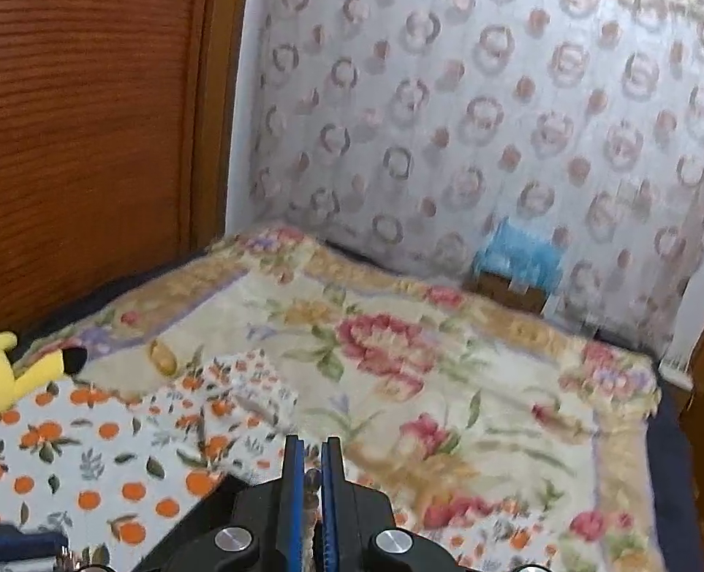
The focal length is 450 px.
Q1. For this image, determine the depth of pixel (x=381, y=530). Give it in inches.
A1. ~3.0 inches.

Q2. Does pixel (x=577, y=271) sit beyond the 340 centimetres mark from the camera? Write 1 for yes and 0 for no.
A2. 0

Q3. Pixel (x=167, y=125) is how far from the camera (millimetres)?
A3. ~1117 millimetres.

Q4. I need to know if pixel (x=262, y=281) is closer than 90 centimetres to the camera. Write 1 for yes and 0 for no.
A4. 0

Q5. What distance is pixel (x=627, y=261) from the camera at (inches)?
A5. ~67.3 inches.

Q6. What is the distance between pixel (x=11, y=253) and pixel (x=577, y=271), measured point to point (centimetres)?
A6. ~203.0 centimetres.

